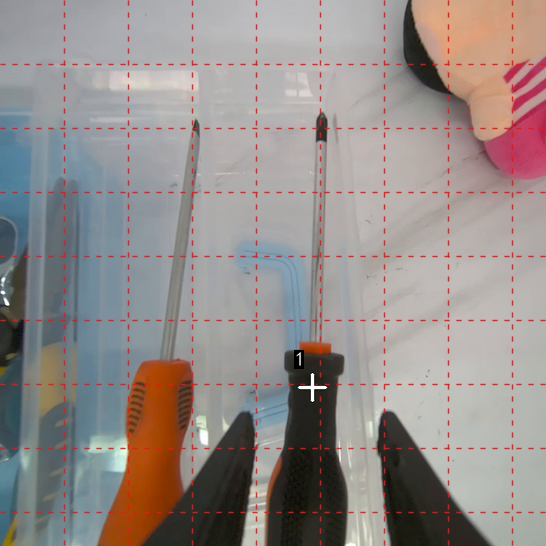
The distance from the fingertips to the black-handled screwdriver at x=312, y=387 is 24 mm.
